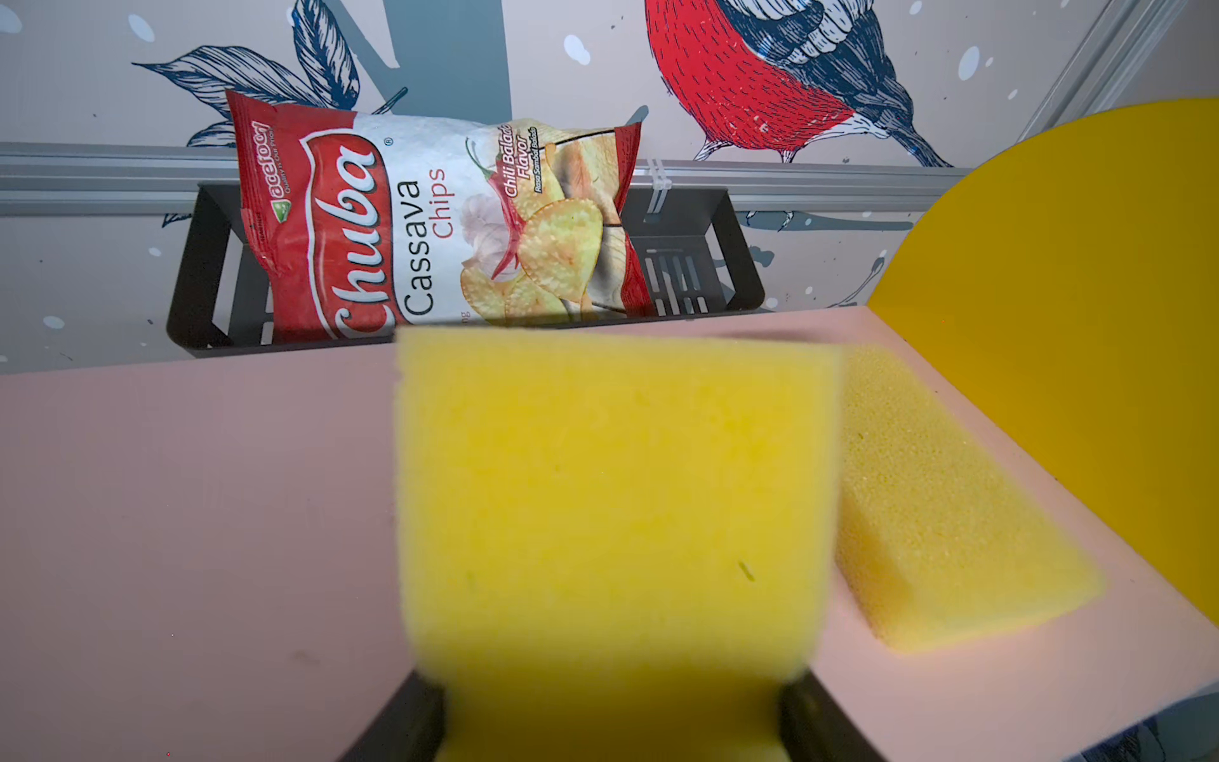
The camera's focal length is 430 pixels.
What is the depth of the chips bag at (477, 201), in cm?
28.8
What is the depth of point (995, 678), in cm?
13.6
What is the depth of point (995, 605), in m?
0.124
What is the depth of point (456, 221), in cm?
29.6
